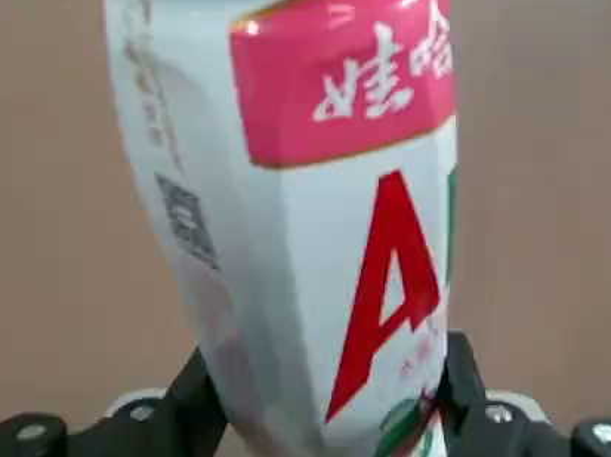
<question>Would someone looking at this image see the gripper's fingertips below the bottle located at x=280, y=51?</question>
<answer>Yes.</answer>
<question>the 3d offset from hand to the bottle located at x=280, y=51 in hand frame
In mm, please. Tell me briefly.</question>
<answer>Looks like 0 mm left, 75 mm up and 82 mm back.</answer>
